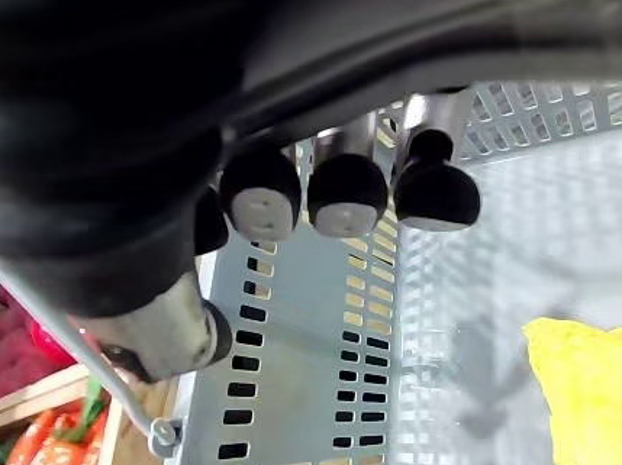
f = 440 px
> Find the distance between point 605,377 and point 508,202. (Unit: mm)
roughly 132 mm
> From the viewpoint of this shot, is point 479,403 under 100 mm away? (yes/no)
no
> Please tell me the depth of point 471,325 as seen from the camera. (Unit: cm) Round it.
roughly 30 cm
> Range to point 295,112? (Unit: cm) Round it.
roughly 8 cm
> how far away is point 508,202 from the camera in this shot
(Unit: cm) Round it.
roughly 32 cm
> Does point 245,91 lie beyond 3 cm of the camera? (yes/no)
yes
